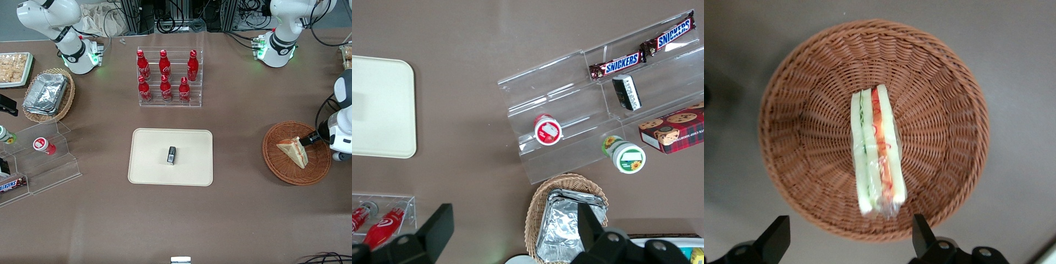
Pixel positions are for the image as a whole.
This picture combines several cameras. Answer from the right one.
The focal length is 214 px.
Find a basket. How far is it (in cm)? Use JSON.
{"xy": [814, 87], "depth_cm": 29.5}
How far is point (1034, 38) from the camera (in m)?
0.288
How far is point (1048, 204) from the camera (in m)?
0.346
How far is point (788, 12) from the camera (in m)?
0.286
